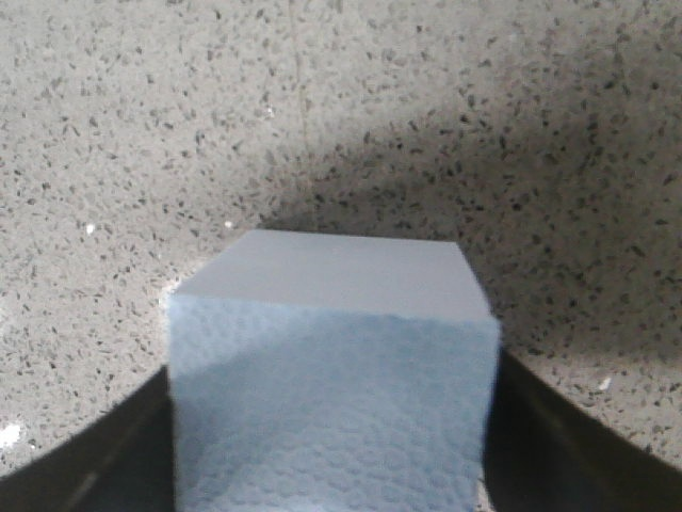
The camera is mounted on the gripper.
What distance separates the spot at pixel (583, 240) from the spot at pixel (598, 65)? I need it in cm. 4.5
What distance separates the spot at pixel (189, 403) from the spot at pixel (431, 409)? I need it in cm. 4.3
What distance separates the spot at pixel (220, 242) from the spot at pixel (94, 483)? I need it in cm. 9.6
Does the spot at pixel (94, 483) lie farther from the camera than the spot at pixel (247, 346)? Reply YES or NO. NO.
